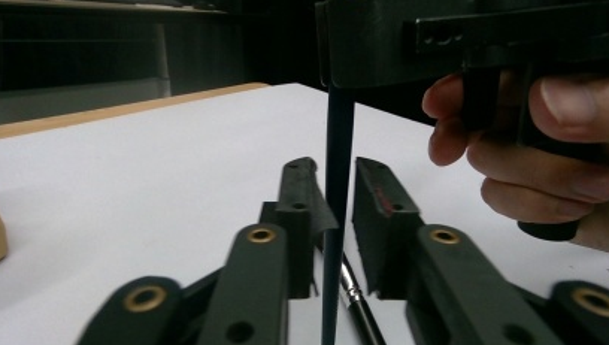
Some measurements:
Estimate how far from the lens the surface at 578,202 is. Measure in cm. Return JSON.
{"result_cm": 13.5}
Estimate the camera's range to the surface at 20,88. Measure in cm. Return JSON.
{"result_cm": 129.2}
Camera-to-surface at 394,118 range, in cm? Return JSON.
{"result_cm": 50.6}
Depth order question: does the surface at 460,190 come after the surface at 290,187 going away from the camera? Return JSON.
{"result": true}
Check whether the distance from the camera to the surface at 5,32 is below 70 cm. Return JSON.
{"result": false}
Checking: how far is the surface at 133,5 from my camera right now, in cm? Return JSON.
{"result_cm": 116.6}
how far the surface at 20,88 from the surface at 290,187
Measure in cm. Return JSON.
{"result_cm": 170.1}
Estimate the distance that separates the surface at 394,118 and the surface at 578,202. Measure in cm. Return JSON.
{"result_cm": 38.5}
